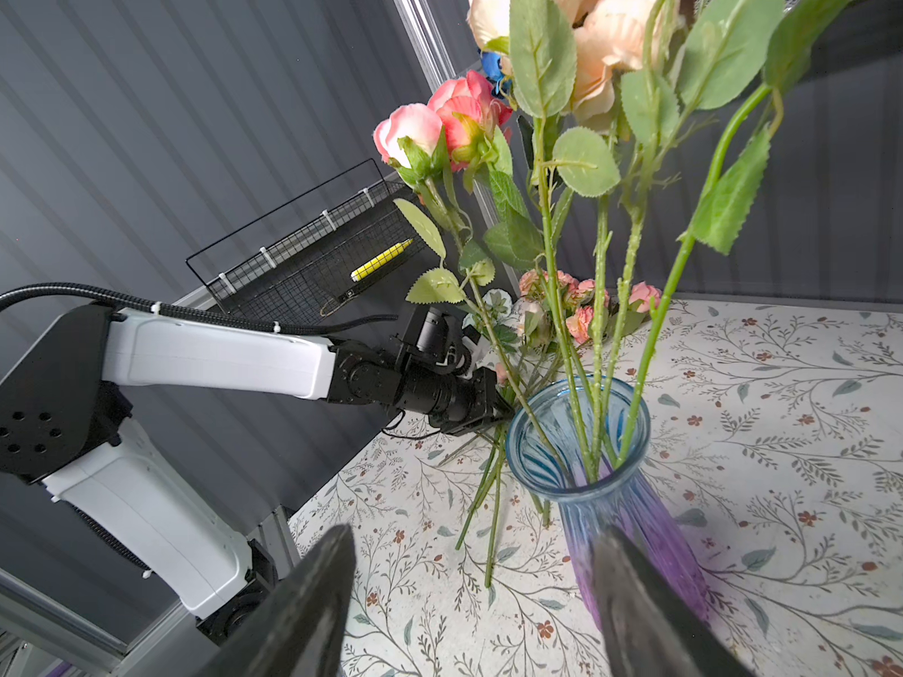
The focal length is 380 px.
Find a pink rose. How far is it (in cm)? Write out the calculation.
Position in the image: (413, 121)
Edge pixels: (380, 153), (437, 116)
Span in the image = sqrt((437 - 380)**2 + (153 - 116)**2) = 68 px
True span ~ 5.4 cm
Distance from the camera = focal length * true span / span in the image = 380 * 5.4 / 68 = 30.2 cm
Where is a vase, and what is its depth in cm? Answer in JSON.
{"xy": [620, 499], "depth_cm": 24.0}
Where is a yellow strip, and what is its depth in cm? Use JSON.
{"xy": [398, 247], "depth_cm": 64.6}
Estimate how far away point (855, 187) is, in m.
0.461
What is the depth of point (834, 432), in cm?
39.4
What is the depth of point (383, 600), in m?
0.478
